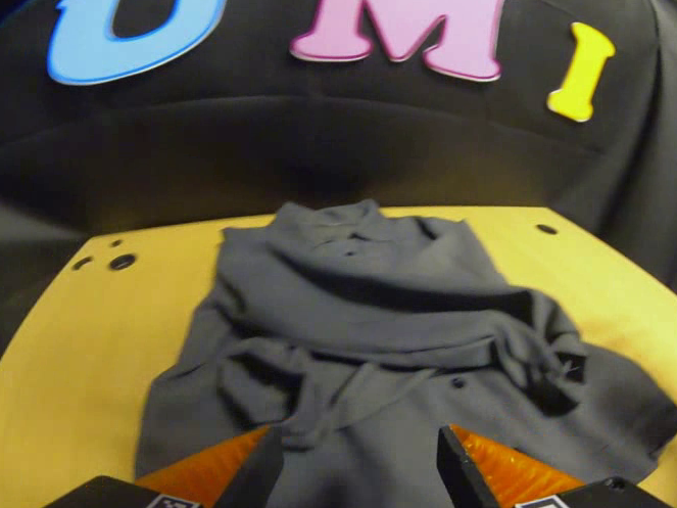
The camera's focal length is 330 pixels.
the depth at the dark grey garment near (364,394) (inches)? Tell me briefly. Maybe 9.2 in.
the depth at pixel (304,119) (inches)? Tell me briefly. Maybe 19.4 in.
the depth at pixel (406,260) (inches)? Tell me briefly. Maybe 18.6 in.
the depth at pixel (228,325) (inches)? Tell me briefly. Maybe 12.7 in.
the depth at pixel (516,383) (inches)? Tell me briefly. Maybe 9.2 in.
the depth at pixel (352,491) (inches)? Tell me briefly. Maybe 6.3 in.
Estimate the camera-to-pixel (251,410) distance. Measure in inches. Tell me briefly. Estimated at 8.7 in.
